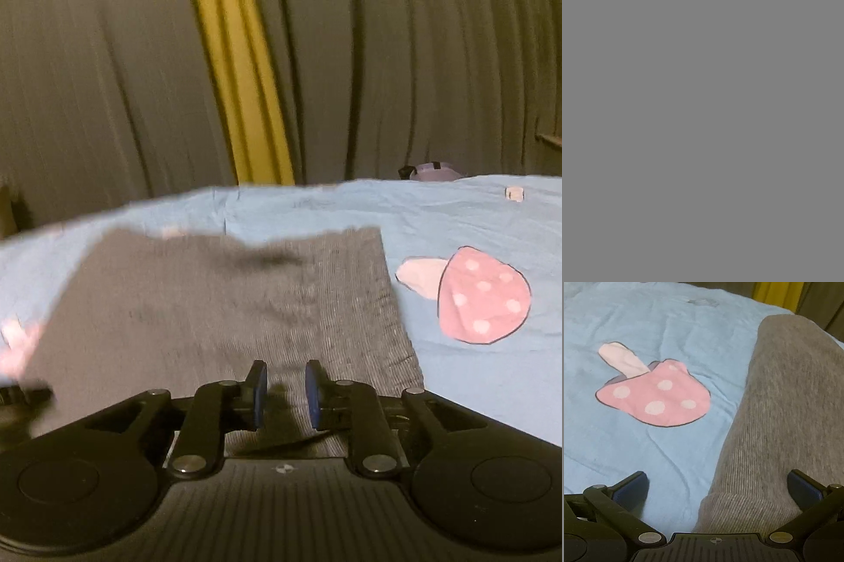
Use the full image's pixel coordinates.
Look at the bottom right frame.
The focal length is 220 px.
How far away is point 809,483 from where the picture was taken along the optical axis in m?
0.101

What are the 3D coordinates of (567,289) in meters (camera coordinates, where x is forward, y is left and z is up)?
(0.345, 0.295, 0.280)

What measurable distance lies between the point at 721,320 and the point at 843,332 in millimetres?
1030

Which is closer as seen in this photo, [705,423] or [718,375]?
[705,423]

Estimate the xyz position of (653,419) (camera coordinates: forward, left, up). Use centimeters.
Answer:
(19.6, 4.5, 0.2)

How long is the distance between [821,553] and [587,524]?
7.4 centimetres

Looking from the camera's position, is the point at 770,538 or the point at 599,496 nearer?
the point at 770,538

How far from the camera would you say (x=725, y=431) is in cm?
20.4

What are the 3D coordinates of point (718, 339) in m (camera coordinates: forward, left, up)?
(0.308, -0.020, 0.119)

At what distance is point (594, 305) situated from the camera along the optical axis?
33.0cm

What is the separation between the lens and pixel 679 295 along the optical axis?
0.409 m

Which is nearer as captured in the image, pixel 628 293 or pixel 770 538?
pixel 770 538

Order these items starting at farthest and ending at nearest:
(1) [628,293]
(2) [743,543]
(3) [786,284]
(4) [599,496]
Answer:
(3) [786,284] > (1) [628,293] > (4) [599,496] > (2) [743,543]

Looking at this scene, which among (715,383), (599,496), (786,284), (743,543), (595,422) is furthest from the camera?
(786,284)

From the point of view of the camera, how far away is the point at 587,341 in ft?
0.845

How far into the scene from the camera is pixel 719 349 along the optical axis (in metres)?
0.292

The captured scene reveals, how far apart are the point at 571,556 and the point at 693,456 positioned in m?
0.138

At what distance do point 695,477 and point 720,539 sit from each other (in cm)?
10.8

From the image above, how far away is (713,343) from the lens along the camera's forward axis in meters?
0.297

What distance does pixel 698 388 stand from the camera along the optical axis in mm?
232

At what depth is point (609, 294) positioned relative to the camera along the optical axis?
0.370 meters

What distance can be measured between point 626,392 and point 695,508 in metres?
0.128

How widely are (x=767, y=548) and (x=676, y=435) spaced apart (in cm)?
14.4
